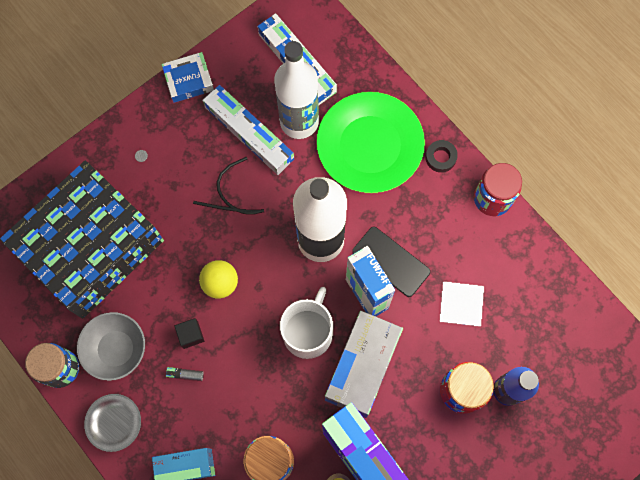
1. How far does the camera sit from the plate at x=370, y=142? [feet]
About 5.7 feet.
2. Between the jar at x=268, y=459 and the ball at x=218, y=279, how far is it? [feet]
About 1.1 feet.
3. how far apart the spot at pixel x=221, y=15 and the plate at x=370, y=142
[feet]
About 3.6 feet.
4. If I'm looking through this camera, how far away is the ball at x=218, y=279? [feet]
About 5.2 feet.
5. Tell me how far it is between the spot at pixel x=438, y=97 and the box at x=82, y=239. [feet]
About 4.3 feet.
